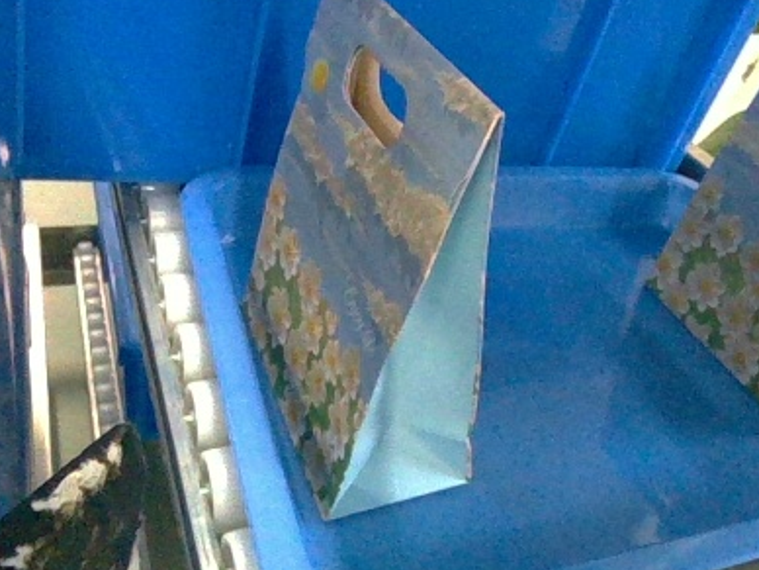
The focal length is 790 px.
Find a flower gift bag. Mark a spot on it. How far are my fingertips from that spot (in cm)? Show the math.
Where the fingertips would meet: at (477, 451), depth: about 10.0 cm
Flower gift bag: at (372, 255), depth: about 24.6 cm
Ahead = object depth - fingertip depth = 24.6 - 10.0 = 14.6 cm
Right of the fingertips: about -2.0 cm
Down from the fingertips: about -2.8 cm
Straight-line distance = sqrt(ahead^2 + right^2 + down^2) = sqrt(14.6^2 + (-2.0)^2 + (-2.8)^2) = 15.0 cm
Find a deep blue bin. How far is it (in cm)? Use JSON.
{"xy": [251, 0], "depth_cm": 35.7}
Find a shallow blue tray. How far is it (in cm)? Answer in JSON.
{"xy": [583, 567], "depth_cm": 24.2}
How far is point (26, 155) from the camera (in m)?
0.364
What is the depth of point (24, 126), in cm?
35.6
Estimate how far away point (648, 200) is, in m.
0.517
